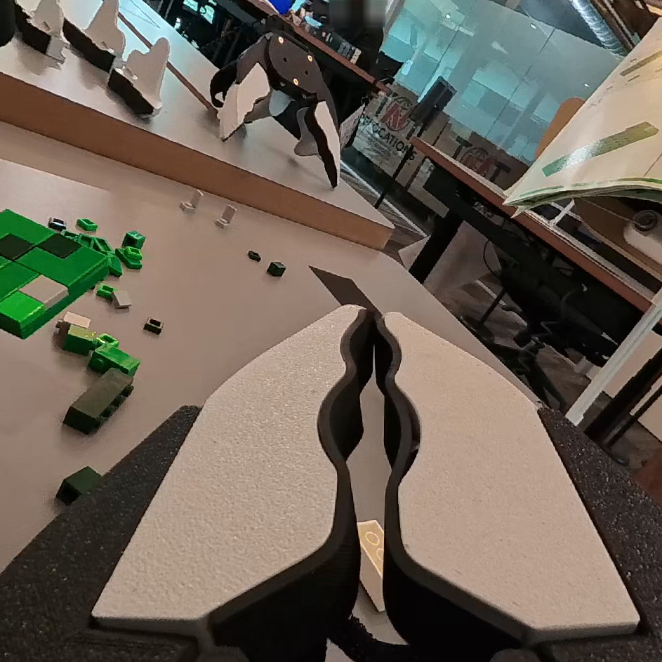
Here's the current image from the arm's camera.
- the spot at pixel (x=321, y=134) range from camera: 64.3 centimetres.
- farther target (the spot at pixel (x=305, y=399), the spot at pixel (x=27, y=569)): The spot at pixel (x=305, y=399).
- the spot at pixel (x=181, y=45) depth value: 102.9 centimetres.
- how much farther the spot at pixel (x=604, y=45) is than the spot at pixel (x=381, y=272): 355.5 centimetres.
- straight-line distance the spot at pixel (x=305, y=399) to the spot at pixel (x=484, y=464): 3.2 centimetres.
